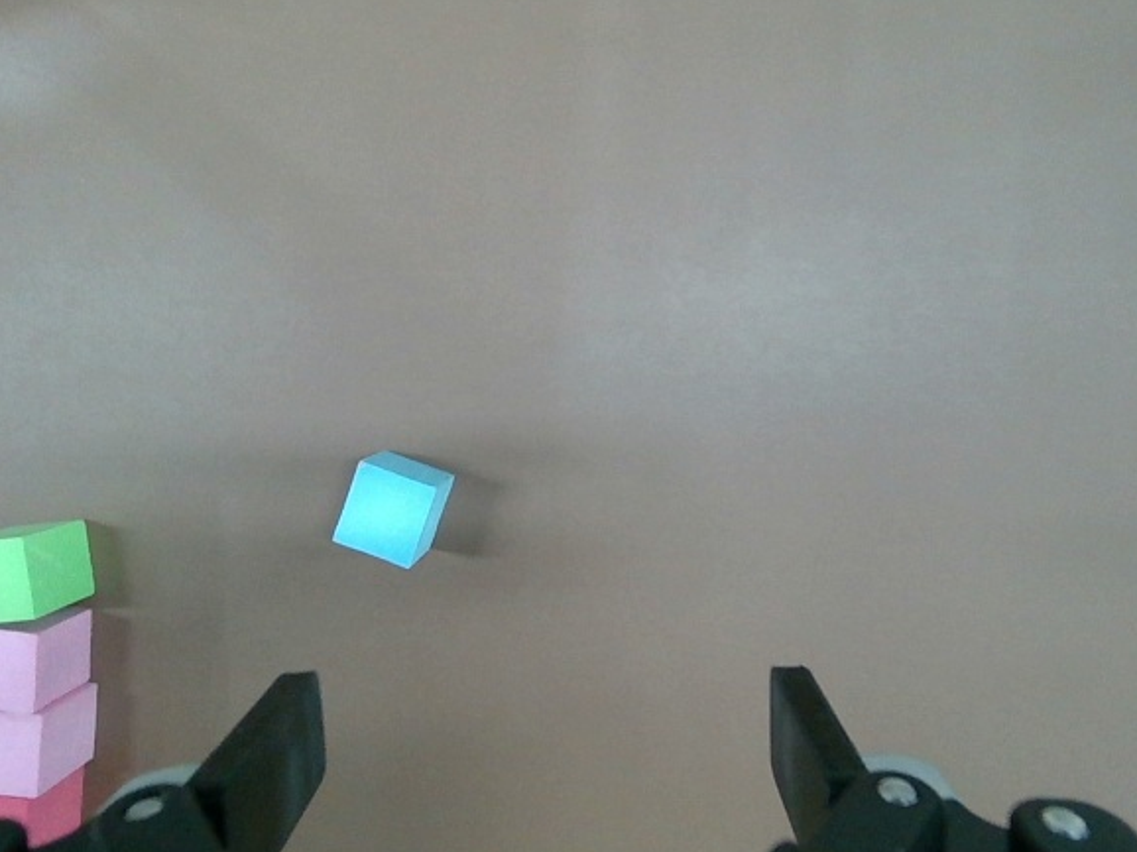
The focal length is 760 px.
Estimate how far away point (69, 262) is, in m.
0.590
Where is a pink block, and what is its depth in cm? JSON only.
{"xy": [18, 754], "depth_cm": 54.8}
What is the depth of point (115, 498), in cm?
59.8
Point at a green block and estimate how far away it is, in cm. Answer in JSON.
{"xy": [28, 571], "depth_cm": 54.2}
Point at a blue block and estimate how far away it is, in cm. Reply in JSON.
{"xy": [394, 502], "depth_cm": 52.8}
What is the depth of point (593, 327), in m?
0.577
